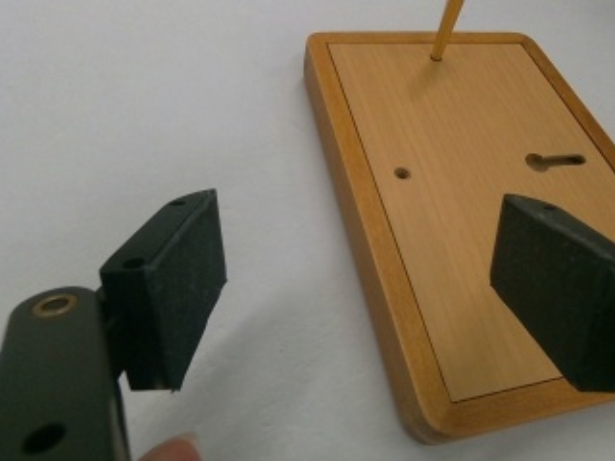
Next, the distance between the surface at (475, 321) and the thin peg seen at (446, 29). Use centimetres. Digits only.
13.1
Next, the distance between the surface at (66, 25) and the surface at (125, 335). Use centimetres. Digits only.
20.0
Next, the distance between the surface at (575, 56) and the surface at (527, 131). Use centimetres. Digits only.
11.0
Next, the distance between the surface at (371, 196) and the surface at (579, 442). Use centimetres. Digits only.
10.2
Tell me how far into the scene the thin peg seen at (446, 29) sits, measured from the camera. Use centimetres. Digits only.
18.1
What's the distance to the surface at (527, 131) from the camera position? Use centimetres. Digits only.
17.4
